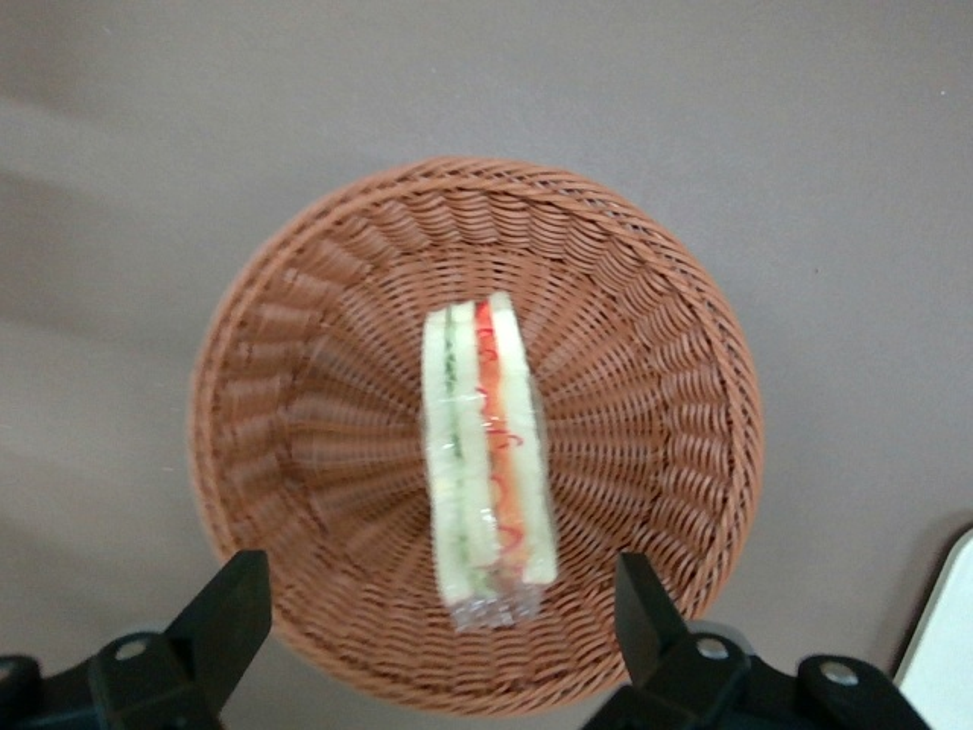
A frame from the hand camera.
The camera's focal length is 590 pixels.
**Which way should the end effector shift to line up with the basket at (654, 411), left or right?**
right

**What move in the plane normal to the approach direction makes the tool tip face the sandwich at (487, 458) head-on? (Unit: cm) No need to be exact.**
right by 1 centimeter, up by 0 centimeters

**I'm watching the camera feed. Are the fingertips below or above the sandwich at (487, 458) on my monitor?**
below

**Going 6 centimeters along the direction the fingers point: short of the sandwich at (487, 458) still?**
yep

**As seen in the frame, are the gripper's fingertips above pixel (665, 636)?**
yep

